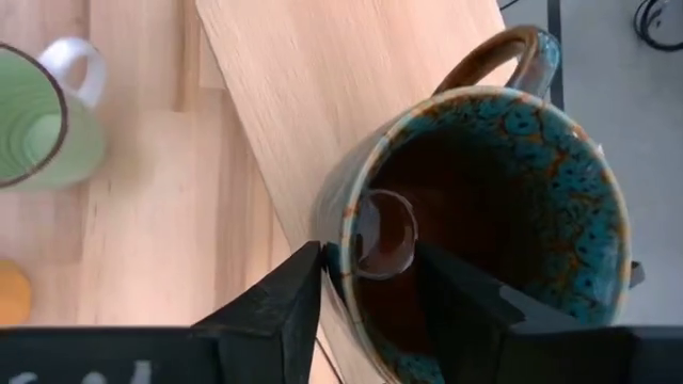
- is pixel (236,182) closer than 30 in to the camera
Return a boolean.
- True
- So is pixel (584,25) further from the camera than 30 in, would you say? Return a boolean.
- True
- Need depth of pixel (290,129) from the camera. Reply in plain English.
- Looks like 7.9 in.
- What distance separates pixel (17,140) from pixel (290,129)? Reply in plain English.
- Just about 8.9 in.
